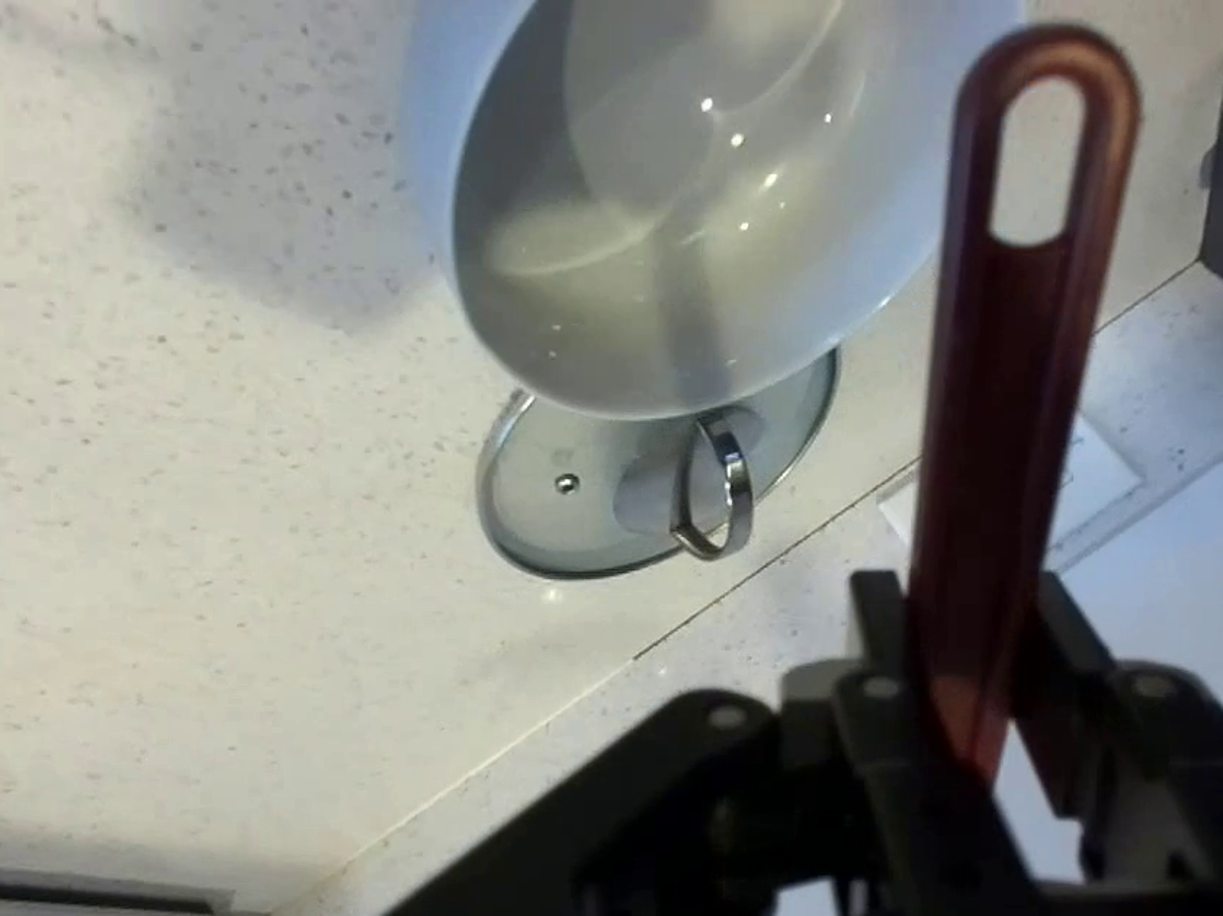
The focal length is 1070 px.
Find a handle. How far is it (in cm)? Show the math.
Pixel: (1017, 336)
Endpoints: (930, 383), (1075, 412)
Size in the image = √((1075 - 930)² + (412 - 383)²) = 148 px
Actual size ≈ 1.8 cm
Distance = focal length × actual size / size in the image = 1070 × 1.8 / 148 = 13.0 cm
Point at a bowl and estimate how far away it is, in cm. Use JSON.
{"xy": [692, 262], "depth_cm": 37.3}
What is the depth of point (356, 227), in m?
0.312
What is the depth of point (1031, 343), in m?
0.122
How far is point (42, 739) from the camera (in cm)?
41.0
